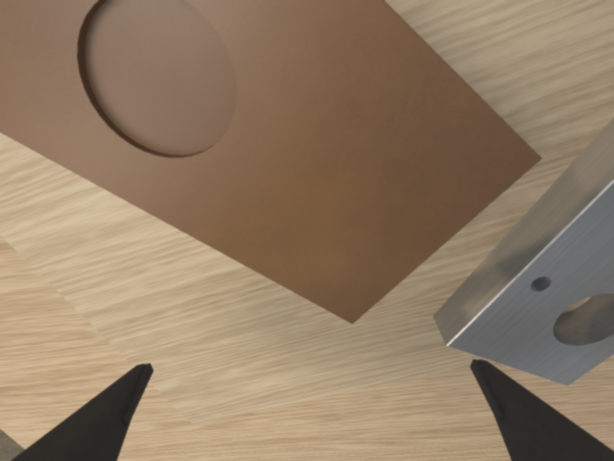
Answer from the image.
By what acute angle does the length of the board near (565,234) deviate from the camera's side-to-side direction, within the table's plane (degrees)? 66 deg
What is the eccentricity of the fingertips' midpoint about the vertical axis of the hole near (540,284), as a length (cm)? 9.5 centimetres
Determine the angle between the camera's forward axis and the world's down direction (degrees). 31 deg
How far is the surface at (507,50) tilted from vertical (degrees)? 90 deg
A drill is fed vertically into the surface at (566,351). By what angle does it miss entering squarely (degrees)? 0 deg
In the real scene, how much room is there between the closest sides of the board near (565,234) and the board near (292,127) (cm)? 2.6 centimetres
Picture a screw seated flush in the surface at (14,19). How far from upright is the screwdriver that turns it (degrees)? 0 deg
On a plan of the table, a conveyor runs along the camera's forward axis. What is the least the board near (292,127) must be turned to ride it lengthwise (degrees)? 53 deg
